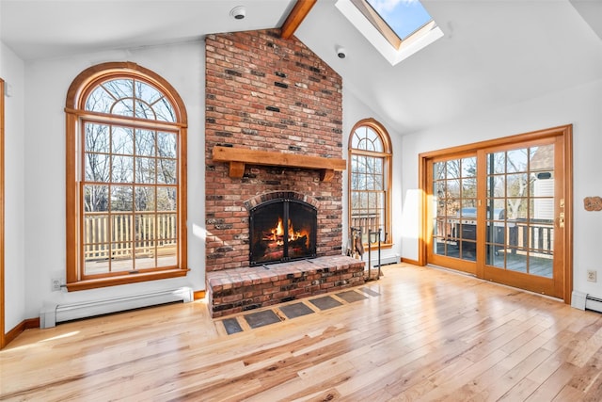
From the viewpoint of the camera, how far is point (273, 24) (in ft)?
11.6

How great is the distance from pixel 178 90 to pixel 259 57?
121 centimetres

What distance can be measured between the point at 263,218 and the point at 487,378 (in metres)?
2.75

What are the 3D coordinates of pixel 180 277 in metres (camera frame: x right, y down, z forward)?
(-1.47, 0.93, 3.16)

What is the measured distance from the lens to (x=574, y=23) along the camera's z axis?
2.46 metres

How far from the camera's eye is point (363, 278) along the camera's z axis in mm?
3783

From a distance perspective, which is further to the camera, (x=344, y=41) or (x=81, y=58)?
(x=344, y=41)

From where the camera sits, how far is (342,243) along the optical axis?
4344 mm

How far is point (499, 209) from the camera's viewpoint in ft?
12.3

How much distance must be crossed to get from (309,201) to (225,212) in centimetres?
127

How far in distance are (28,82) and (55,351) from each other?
249 centimetres

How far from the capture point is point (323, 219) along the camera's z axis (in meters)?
4.10

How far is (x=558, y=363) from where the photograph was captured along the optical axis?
1937mm

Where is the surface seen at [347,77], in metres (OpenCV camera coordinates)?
(0.77, -2.04, 4.31)

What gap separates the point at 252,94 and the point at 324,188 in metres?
1.72

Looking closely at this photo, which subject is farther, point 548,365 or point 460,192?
point 460,192

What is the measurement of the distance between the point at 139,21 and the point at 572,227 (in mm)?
5173

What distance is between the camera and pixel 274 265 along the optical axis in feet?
11.7

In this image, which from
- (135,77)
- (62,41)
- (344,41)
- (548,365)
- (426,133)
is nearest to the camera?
(548,365)

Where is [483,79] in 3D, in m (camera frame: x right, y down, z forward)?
(2.34, -1.56, 3.35)

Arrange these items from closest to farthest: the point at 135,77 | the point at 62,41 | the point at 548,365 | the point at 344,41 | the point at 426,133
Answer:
the point at 548,365
the point at 62,41
the point at 135,77
the point at 344,41
the point at 426,133

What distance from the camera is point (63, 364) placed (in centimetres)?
196
